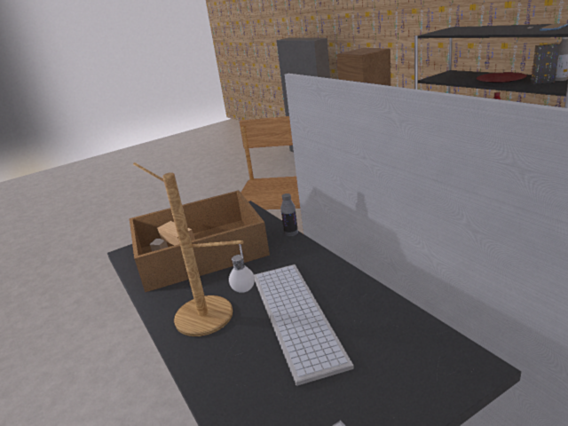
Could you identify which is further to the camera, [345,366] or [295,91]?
[295,91]

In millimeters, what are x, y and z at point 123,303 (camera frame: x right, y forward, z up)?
(-956, 2654, -537)

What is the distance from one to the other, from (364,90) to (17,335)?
2323 millimetres

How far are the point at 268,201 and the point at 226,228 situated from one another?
0.958 meters

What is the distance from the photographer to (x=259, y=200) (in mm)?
2623

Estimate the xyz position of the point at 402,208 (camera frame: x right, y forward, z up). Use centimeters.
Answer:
(37.2, 143.5, 1.5)

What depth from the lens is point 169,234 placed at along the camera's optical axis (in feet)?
4.811

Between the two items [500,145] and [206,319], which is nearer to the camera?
[500,145]

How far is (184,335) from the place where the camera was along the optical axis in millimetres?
1145

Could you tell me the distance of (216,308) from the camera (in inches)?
47.50

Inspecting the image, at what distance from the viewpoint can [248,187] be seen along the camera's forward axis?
2815 millimetres

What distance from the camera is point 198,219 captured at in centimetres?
162.6

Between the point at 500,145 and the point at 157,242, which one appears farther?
the point at 157,242

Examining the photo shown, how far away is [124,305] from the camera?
2629 millimetres

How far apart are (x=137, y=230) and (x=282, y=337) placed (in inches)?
29.28

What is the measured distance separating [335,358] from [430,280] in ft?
1.877

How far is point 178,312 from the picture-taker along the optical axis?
3.963 feet
